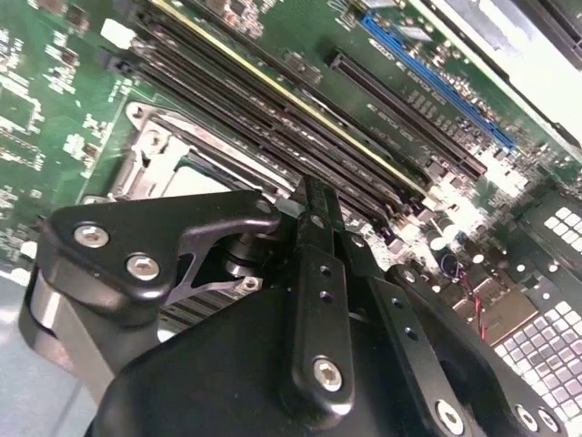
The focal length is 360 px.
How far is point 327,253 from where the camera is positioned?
107 millimetres

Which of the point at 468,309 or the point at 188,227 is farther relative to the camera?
the point at 468,309

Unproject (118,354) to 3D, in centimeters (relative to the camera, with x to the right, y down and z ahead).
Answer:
(-3.1, 2.5, 6.4)

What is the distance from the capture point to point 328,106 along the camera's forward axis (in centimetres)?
16.1

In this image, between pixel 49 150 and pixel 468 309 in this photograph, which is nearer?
pixel 49 150

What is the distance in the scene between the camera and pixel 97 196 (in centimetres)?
18.2

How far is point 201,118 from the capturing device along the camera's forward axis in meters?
0.164

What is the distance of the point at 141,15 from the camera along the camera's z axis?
0.132 m

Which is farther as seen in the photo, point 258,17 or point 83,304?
point 258,17

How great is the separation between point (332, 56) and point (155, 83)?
7.7cm

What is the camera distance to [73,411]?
6.71 inches

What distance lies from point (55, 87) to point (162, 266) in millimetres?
132

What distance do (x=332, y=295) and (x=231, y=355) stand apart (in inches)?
1.11

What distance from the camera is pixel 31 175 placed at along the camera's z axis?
17.7 cm

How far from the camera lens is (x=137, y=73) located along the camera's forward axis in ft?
0.487

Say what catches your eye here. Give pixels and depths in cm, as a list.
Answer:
- cpu (195, 182): 17.2 cm

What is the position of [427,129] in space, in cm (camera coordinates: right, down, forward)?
(6.1, -3.9, 15.9)

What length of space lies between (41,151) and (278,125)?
11.5cm
